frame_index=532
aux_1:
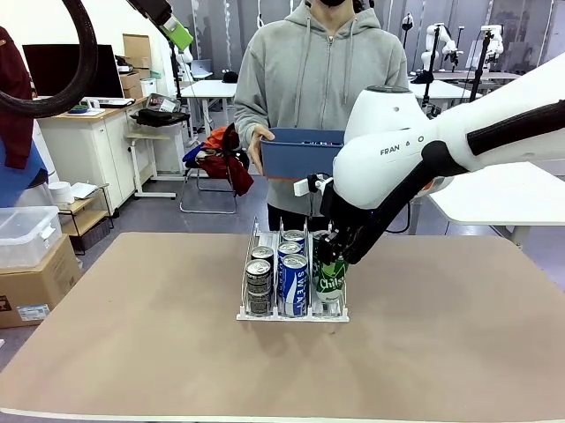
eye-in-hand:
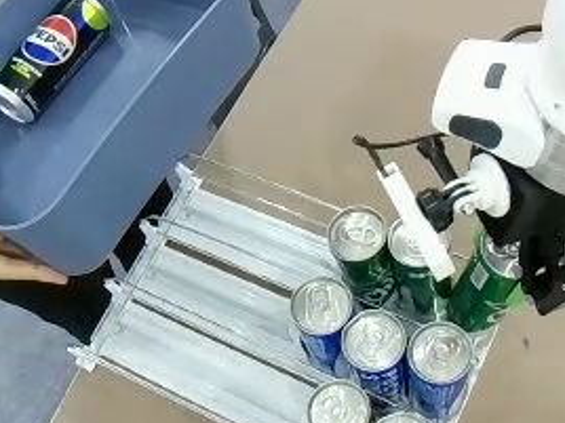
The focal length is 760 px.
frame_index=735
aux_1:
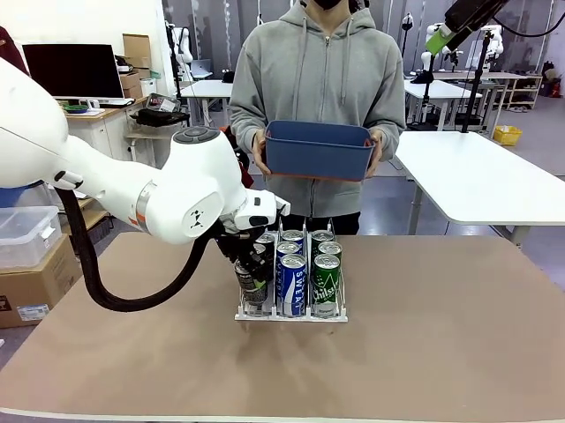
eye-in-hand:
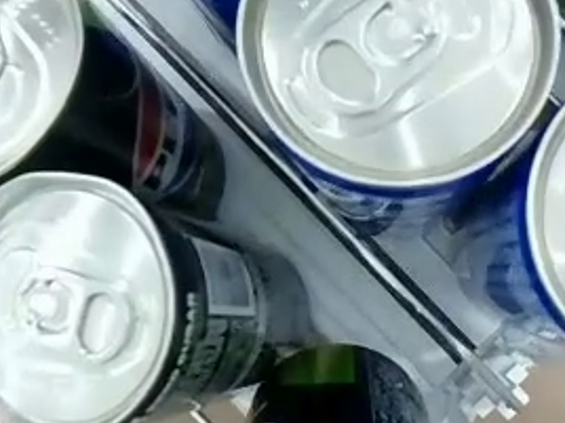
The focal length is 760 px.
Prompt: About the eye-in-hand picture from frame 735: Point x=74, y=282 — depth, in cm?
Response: ~13 cm

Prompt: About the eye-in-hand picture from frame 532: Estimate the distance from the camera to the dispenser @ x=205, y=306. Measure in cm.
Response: ~77 cm

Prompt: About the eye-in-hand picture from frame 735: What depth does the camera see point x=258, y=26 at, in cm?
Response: ~12 cm

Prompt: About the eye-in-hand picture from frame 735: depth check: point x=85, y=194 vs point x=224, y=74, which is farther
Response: point x=224, y=74

